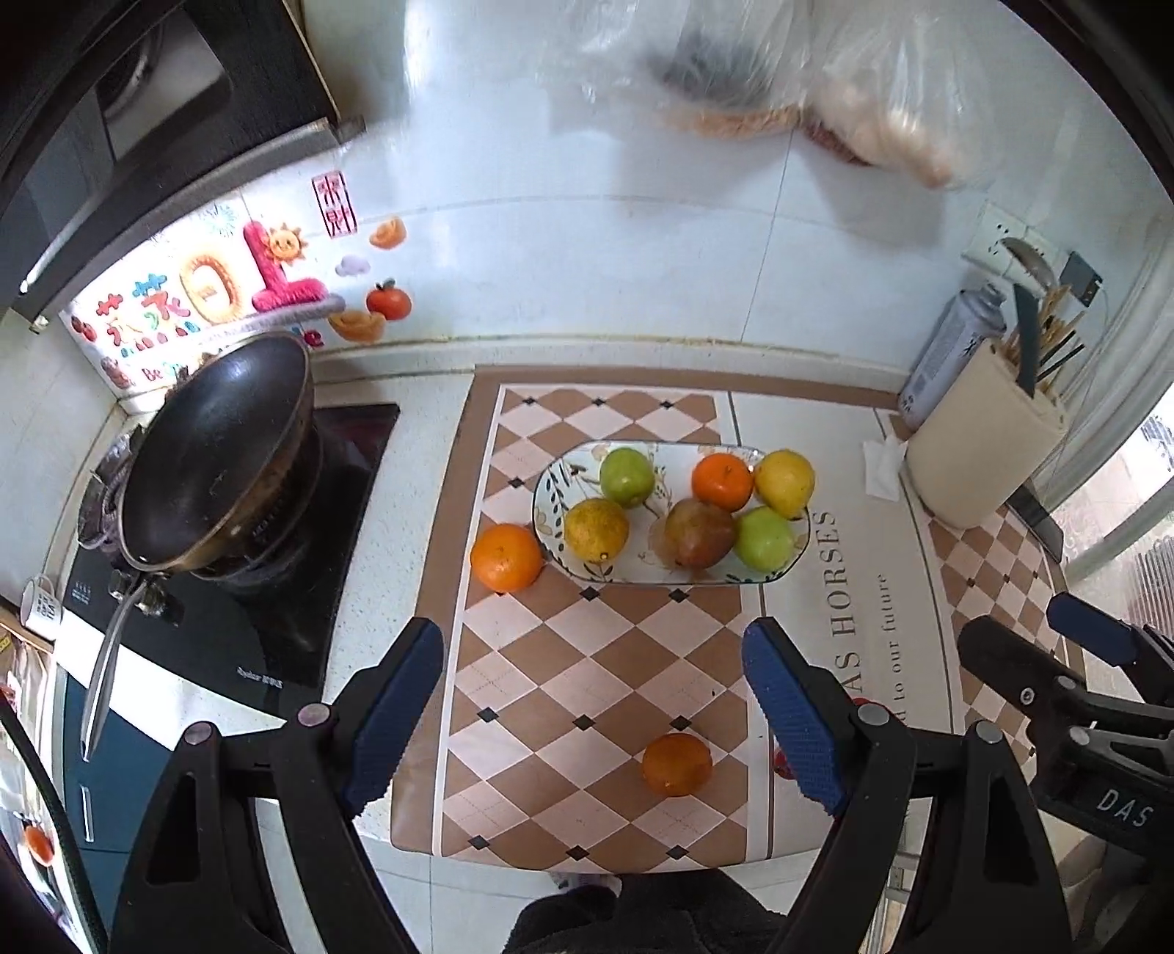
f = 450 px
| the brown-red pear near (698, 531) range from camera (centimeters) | 37.4 |
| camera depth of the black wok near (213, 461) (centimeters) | 41.3 |
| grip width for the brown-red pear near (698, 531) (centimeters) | 6.3 |
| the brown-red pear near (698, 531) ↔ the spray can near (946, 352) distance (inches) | 16.6 |
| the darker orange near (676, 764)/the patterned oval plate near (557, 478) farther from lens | patterned oval plate |
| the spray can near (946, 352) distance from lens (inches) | 16.4 |
